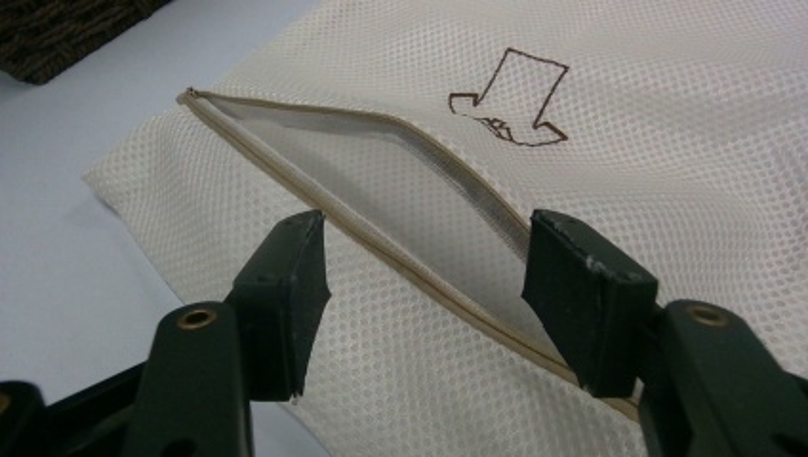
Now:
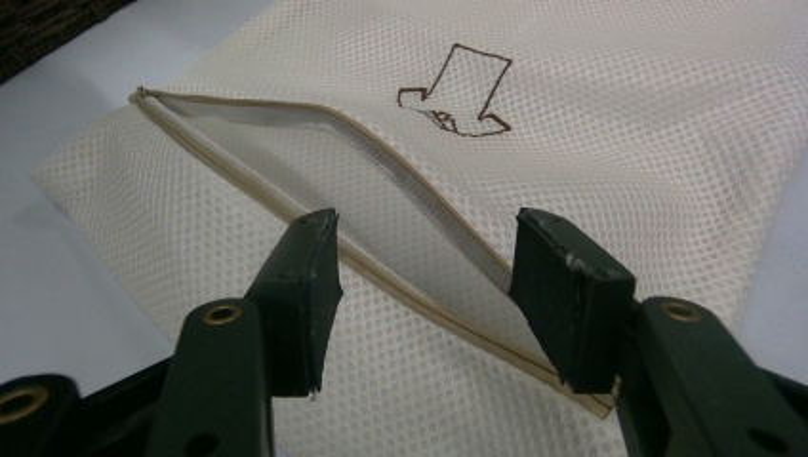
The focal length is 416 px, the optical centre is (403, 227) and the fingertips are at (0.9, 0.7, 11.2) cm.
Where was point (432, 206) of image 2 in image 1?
[494, 212]
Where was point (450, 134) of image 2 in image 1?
[506, 143]
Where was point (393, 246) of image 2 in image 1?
[446, 252]
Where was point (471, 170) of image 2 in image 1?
[530, 179]
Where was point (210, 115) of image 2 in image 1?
[262, 118]
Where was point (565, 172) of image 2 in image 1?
[626, 185]
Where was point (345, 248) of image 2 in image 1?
[389, 250]
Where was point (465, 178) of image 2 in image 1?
[525, 186]
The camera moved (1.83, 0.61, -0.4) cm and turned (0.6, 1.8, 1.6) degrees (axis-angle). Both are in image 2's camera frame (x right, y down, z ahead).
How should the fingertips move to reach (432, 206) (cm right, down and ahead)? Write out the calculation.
Match in image 1: (494, 212)
Lens distortion: small
Corrected for the turn = (494, 212) rotated by (-0.6, -1.8, -1.6) degrees = (480, 214)
Disparity in x = 480 − 432 = 48 px
Pixels from centre = 480 − 403 = 77 px
Depth = (focal length × move right − pixels from centre × move ahead) ÷ disparity = (416 × 1.83 − 77 × (-0.4)) ÷ 48 = (761.28 − (-30.8)) ÷ 48 = 792.08 ÷ 48 = 16.5 cm
Right of the camera = (x − centre x) × depth ÷ focal length = (432 − 403) × 16.5 ÷ 416 = 1.2 cm
Down from the camera = (y − centre y) × depth ÷ focal length = (206 − 227) × 16.5 ÷ 416 = -0.8 cm
Offset = (right, down, depth) − fingertips = (1.2, -0.8, 16.5) − (0.9, 0.7, 11.2) = (0.3, -1.5, 5.3) cm
Is that point where the fingertips would close? no
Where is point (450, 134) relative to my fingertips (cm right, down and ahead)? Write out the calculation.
Match in image 1: (506, 143)
Lens distortion: small
Corrected for the turn = (506, 143) rotated by (-0.6, -1.8, -1.6) degrees = (490, 145)
Disparity in x = 490 − 450 = 40 px
Pixels from centre = 490 − 403 = 87 px
Depth = (focal length × move right − pixels from centre × move ahead) ÷ disparity = (416 × 1.83 − 87 × (-0.4)) ÷ 40 = (761.28 − (-34.8)) ÷ 40 = 796.08 ÷ 40 = 19.9 cm
Right of the camera = (x − centre x) × depth ÷ focal length = (450 − 403) × 19.9 ÷ 416 = 2.2 cm
Down from the camera = (y − centre y) × depth ÷ focal length = (134 − 227) × 19.9 ÷ 416 = -4.4 cm
Offset = (right, down, depth) − fingertips = (2.2, -4.4, 19.9) − (0.9, 0.7, 11.2) = (1.3, -5.1, 8.7) cm
Is that point where the fingertips would close? no
